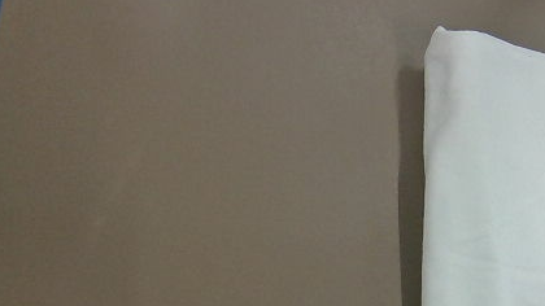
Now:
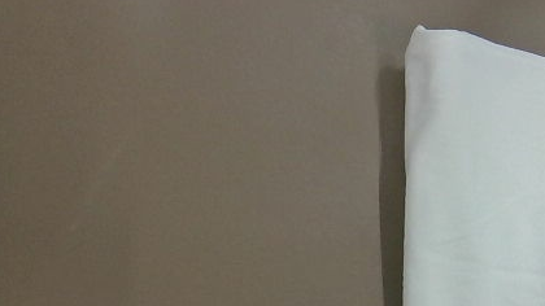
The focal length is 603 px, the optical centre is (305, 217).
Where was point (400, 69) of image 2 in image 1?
[420, 70]
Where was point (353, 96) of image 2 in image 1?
[373, 96]
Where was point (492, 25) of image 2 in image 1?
[510, 26]
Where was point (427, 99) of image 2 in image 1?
[446, 99]
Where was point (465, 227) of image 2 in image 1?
[483, 227]
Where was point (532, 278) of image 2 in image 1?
out of view
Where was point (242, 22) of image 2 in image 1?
[263, 21]
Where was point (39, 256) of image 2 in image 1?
[64, 251]
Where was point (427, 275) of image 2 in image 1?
[446, 274]
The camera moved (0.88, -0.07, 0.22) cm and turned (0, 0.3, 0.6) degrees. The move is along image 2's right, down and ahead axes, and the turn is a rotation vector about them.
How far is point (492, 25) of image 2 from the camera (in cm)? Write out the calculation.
Match in image 1: (510, 26)
Lens distortion: small
With the camera's turn undone = (510, 26) rotated by (0, -0.3, -0.6) degrees = (504, 24)
Shift in x = 504 - 492 = 12 px
Pixels from centre = 504 - 305 = 199 px
Depth = (focal length × move right - pixels from centre × move ahead) / shift = (603 × 0.88 - 199 × 0.22) / 12 = (530.64 - 43.78) / 12 = 486.86 / 12 = 40.6 cm
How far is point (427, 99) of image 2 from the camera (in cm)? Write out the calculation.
Match in image 1: (446, 99)
Lens distortion: small
With the camera's turn undone = (446, 99) rotated by (0, -0.3, -0.6) degrees = (441, 98)
Shift in x = 441 - 427 = 14 px
Pixels from centre = 441 - 305 = 136 px
Depth = (focal length × move right - pixels from centre × move ahead) / shift = (603 × 0.88 - 136 × 0.22) / 14 = (530.64 - 29.92) / 14 = 500.72 / 14 = 35.8 cm
